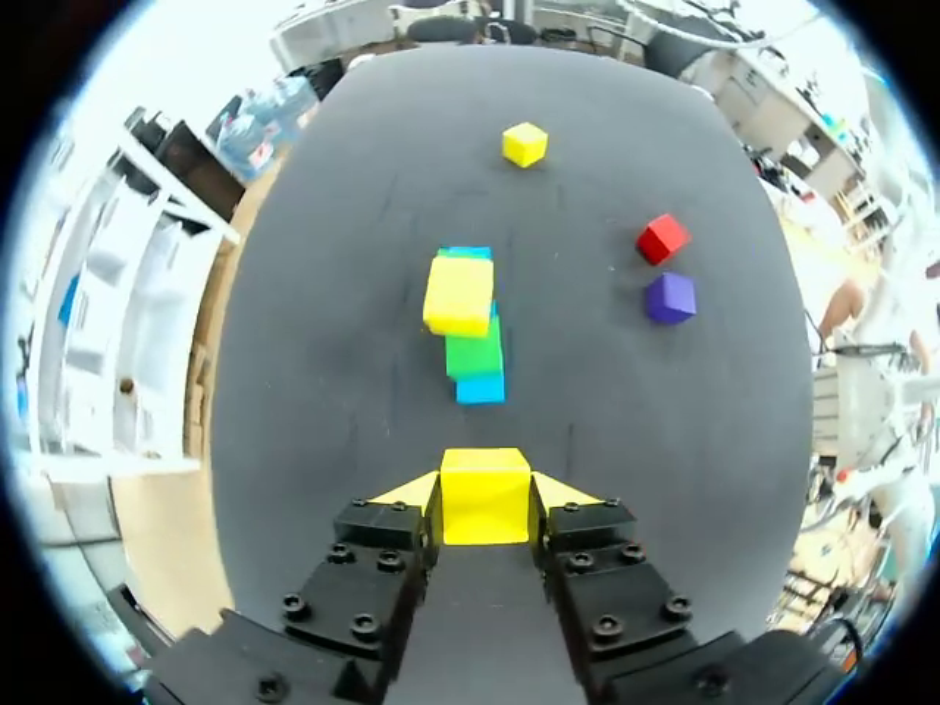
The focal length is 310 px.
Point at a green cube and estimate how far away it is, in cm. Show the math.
Position in the image: (472, 356)
Opposite edges: (446, 351), (500, 345)
Apparent size = sqrt((500 - 446)^2 + (351 - 345)^2) = 54 px
Actual size ≈ 3.0 cm
Distance from the camera = focal length * actual size / apparent size = 310 * 3.0 / 54 = 17.2 cm
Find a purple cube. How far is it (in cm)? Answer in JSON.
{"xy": [670, 294], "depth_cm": 20.1}
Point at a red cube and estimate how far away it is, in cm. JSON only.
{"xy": [664, 235], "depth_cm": 21.0}
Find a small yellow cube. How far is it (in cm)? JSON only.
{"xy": [485, 481], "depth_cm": 10.0}
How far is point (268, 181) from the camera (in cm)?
113.4
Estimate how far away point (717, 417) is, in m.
0.21
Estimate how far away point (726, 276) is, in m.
0.24
